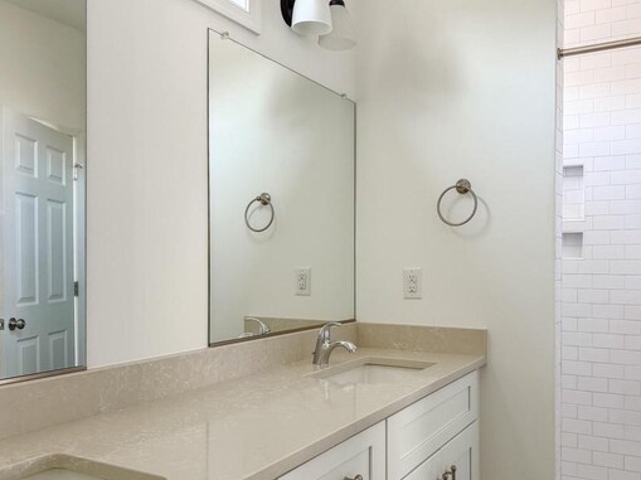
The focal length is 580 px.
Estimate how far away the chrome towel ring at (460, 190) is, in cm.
219.9
